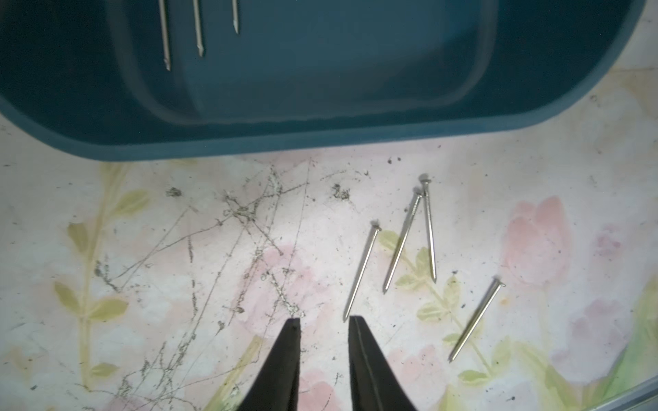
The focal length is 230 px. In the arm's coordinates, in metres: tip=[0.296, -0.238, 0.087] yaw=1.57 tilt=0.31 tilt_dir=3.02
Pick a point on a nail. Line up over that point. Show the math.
Nail: pixel (497, 284)
Spot straight below the gripper: (322, 258)
Gap right in the image ≈ 0.134 m
Gap up in the image ≈ -0.023 m
Image right, in the arm's axes = (cos(yaw), sin(yaw)) = (cos(1.57), sin(1.57)) = (0.001, 1.000)
Image up, in the arm's axes = (-sin(yaw), cos(yaw)) = (-1.000, 0.001)
Move = gap right · image right + gap up · image up = 0.134 · (0.001, 1.000) + (-0.023) · (-1.000, 0.001) = (0.023, 0.134) m
New position = tip + move = (0.296, -0.238) + (0.023, 0.134) = (0.319, -0.104) m
Length of the move = √(0.023² + 0.134²) = 0.136 m
Lined up already (within 0.02 m)? 0.136 ≥ 0.02, so no
